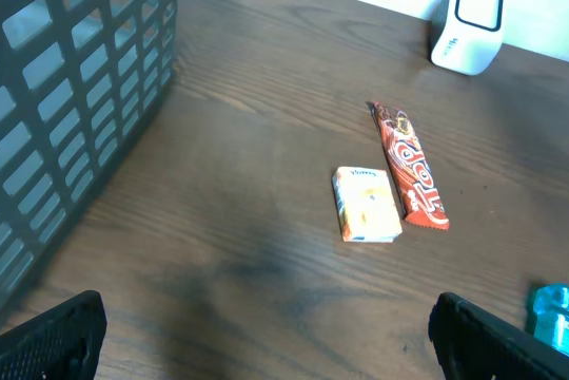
Would lining up on the teal bottle mean heading right?
Answer:
Yes
In this picture, the red-brown snack packet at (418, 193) is left of the gripper or right?
Answer:
Right
Forward distance along the approach axis, fingertips to the red-brown snack packet?
Answer:
25.1 centimetres
